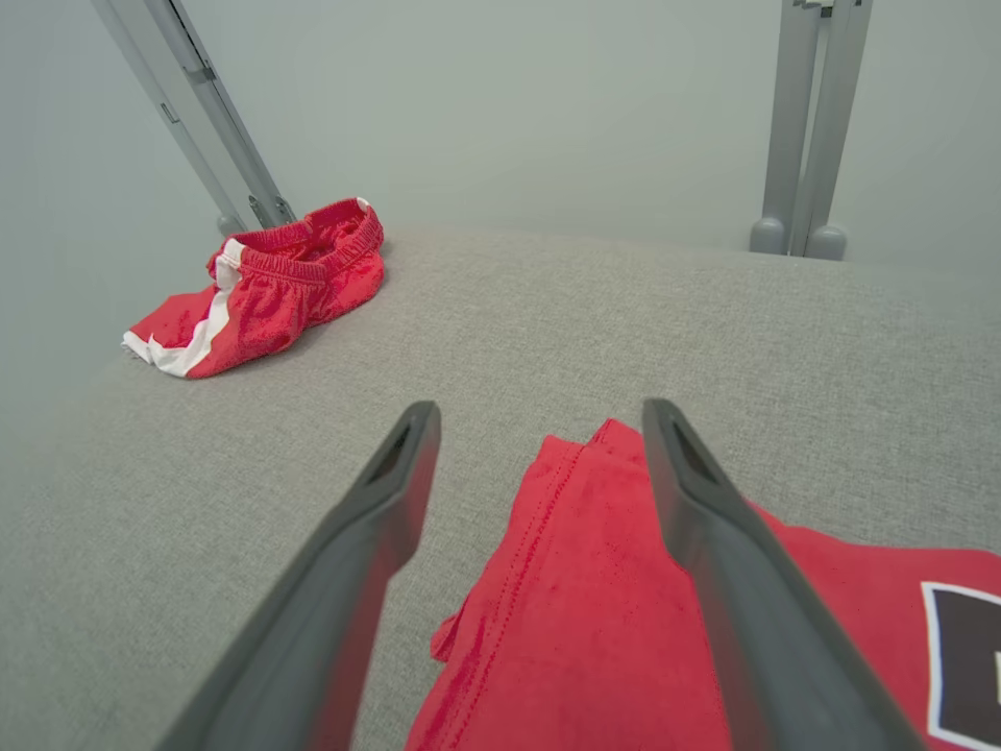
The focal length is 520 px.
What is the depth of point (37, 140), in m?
0.790
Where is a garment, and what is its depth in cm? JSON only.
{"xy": [296, 272], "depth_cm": 38.8}
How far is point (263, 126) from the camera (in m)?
1.020
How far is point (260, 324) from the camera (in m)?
0.382
